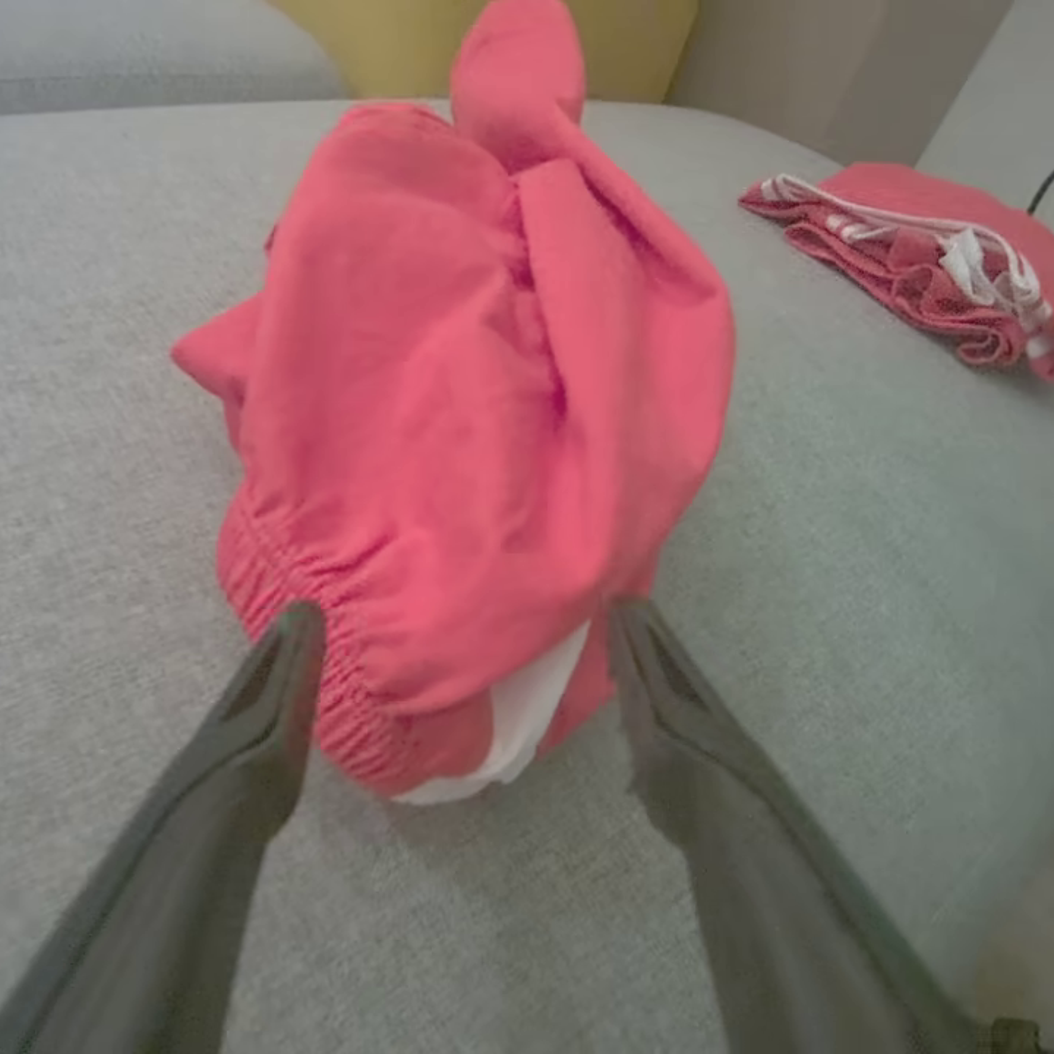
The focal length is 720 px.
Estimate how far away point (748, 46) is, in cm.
66.8
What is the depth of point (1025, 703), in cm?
22.9
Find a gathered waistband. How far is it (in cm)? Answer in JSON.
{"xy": [344, 716], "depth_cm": 12.0}
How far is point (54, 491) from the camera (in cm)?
17.3
